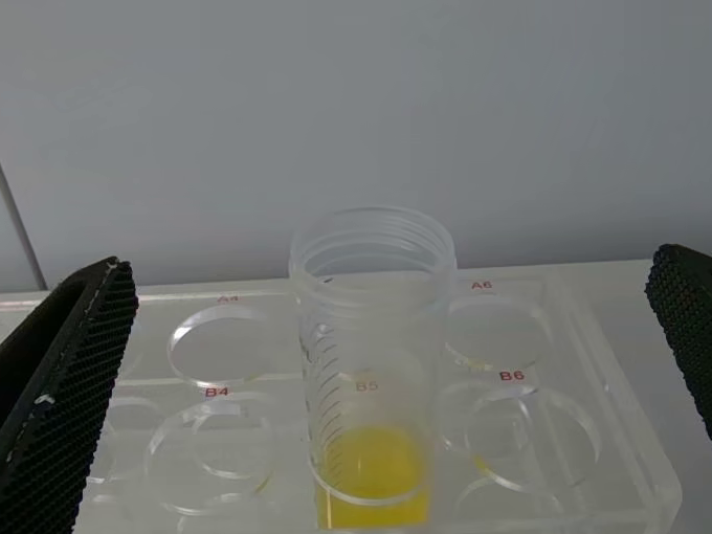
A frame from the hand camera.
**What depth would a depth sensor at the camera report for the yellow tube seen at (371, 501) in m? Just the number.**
0.143

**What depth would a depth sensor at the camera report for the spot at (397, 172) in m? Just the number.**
0.309

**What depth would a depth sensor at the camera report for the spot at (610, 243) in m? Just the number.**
0.343

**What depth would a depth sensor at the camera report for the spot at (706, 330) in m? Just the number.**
0.105

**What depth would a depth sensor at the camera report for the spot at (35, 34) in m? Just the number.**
0.260

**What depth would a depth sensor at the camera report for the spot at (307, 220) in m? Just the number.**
0.319

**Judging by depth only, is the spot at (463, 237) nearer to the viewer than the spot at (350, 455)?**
no

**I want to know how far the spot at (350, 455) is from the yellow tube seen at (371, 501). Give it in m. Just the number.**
0.011

